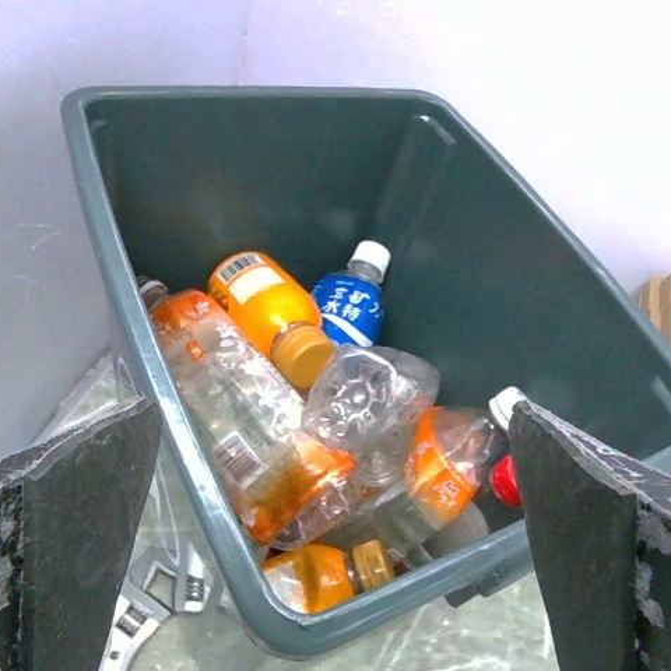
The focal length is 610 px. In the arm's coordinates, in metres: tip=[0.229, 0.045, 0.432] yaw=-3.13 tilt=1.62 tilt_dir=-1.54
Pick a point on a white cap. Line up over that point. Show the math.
White cap: pixel (373, 252)
Spot straight below the gripper: (212, 643)
Error right in the picture ≈ 0.080 m
Error up in the picture ≈ 0.309 m
Picture right, in the arm's axes = (cos(yaw), sin(yaw)) = (cos(-3.13), sin(-3.13)) = (-1.000, -0.012)
Picture up, in the arm's axes = (-sin(yaw), cos(yaw)) = (0.012, -1.000)
Move = error right × picture right + error up × picture up = 0.080 × (-1.000, -0.012) + 0.309 × (0.012, -1.000) = (-0.076, -0.310) m
Target = tip + move = (0.229, 0.045) + (-0.076, -0.310) = (0.153, -0.265) m
Distance to move = √((-0.076)² + (-0.310)²) = 0.319 m
Lined up before moving (within 0.02 m)? 0.319 ≥ 0.02, so no
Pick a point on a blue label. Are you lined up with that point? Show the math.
Blue label: pixel (344, 294)
Spot straight below the gripper: (212, 643)
Error right in the picture ≈ 0.057 m
Error up in the picture ≈ 0.256 m
Picture right, in the arm's axes = (cos(yaw), sin(yaw)) = (cos(-3.13), sin(-3.13)) = (-1.000, -0.012)
Picture up, in the arm's axes = (-sin(yaw), cos(yaw)) = (0.012, -1.000)
Move = error right × picture right + error up × picture up = 0.057 × (-1.000, -0.012) + 0.256 × (0.012, -1.000) = (-0.054, -0.257) m
Target = tip + move = (0.229, 0.045) + (-0.054, -0.257) = (0.175, -0.212) m
Distance to move = √((-0.054)² + (-0.257)²) = 0.263 m
Lined up (within 0.02 m)? 0.263 ≥ 0.02, so no
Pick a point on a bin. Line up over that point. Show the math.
Bin: pixel (283, 171)
Spot straight below the gripper: (212, 643)
Error right in the picture ≈ -0.012 m (measured in the arm's xy plane; from this camera angle, the point appears right of the landing spot)
Error up in the picture ≈ 0.295 m
Picture right, in the arm's axes = (cos(yaw), sin(yaw)) = (cos(-3.13), sin(-3.13)) = (-1.000, -0.012)
Picture up, in the arm's axes = (-sin(yaw), cos(yaw)) = (0.012, -1.000)
Move = error right × picture right + error up × picture up = -0.012 × (-1.000, -0.012) + 0.295 × (0.012, -1.000) = (0.016, -0.295) m
Target = tip + move = (0.229, 0.045) + (0.016, -0.295) = (0.245, -0.250) m
Distance to move = √(0.016² + (-0.295)²) = 0.295 m
Lined up before moving (within 0.02 m)? 0.295 ≥ 0.02, so no
